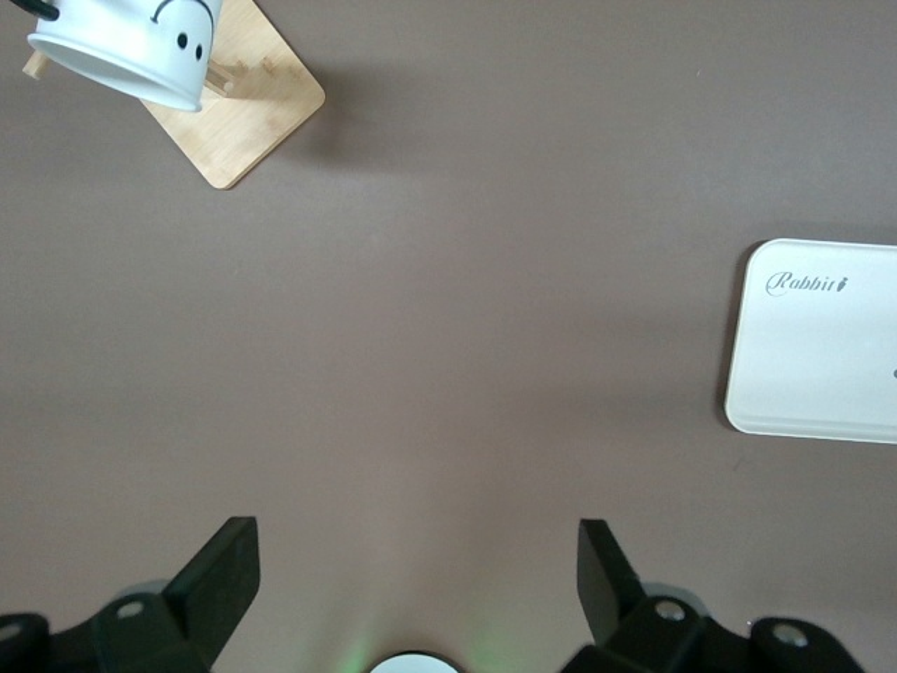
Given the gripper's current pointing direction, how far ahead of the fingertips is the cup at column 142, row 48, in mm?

The cup at column 142, row 48 is 167 mm ahead.

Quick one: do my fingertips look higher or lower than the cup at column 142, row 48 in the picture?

In the picture, the fingertips appear lower than the cup at column 142, row 48.

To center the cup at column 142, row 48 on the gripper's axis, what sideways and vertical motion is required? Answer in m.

You'd move 0.170 m to the left and 0.219 m up.

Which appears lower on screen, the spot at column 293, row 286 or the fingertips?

In the picture, the fingertips appear lower than the spot at column 293, row 286.

